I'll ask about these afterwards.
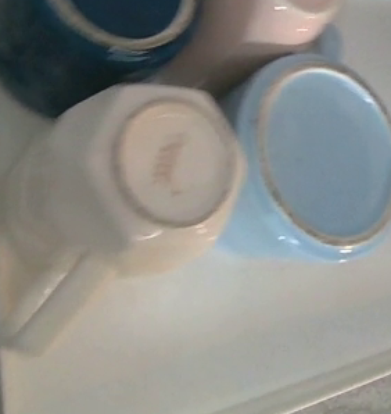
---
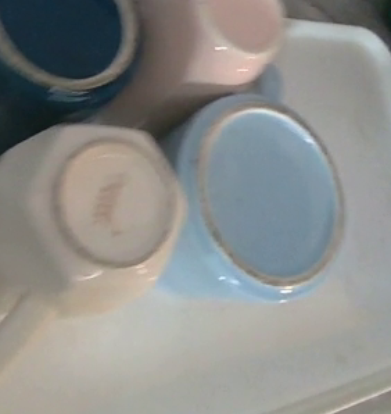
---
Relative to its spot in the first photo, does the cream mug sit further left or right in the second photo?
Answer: left
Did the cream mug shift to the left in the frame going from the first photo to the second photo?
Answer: yes
